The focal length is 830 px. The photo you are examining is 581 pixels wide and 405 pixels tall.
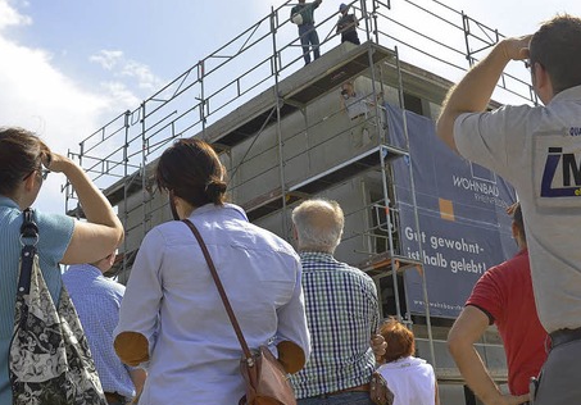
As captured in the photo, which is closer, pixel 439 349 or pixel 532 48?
pixel 532 48

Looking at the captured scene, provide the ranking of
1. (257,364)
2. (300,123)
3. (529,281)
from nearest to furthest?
(257,364)
(529,281)
(300,123)

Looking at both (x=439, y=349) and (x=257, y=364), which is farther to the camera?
(x=439, y=349)

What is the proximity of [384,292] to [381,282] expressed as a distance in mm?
261

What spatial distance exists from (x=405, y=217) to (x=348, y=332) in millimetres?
8698

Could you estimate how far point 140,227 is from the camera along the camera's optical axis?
1785 cm

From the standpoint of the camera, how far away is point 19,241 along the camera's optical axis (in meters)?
2.29

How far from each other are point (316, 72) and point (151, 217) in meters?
5.54

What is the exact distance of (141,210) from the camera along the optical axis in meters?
18.2

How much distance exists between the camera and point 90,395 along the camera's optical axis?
2188 mm

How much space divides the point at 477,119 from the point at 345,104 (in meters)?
11.2

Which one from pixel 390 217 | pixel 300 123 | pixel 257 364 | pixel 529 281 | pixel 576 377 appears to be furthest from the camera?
pixel 300 123

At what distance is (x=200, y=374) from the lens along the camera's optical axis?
2318 mm

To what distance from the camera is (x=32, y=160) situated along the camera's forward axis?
2.50 meters

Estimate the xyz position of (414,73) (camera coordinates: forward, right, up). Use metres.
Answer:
(14.68, 2.20, 2.28)

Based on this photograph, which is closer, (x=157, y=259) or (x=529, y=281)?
(x=157, y=259)

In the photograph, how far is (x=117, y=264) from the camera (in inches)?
696

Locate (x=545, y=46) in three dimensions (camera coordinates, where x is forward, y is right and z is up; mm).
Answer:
(2283, 699, 427)

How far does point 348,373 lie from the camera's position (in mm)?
3672

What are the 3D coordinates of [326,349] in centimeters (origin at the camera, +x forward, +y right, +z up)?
(368, 16, -65)

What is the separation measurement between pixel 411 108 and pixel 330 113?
82.9 inches

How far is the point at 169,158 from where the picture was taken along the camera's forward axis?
269cm

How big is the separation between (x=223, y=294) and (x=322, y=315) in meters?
1.39
